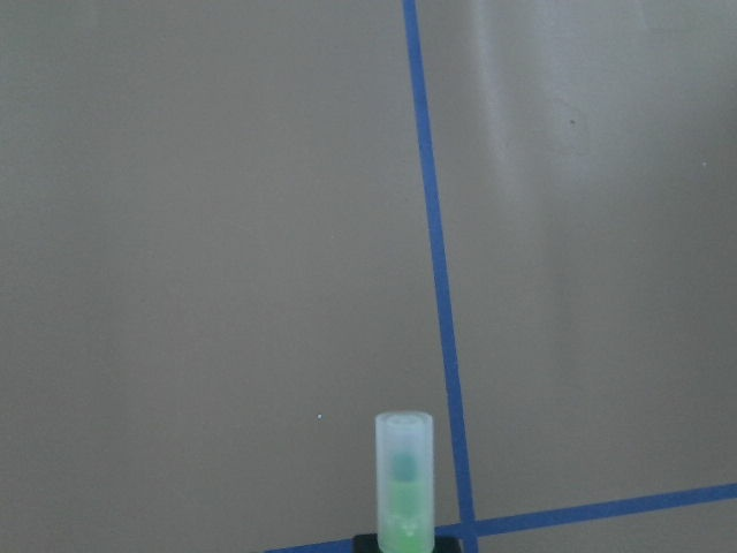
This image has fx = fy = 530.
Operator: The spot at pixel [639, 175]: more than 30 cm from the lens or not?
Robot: yes
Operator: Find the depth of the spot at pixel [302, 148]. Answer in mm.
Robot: 384 mm
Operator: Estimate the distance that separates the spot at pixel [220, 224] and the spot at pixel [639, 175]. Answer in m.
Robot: 0.32 m
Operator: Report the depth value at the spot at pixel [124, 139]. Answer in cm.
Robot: 37 cm
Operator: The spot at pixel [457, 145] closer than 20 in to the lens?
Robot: yes
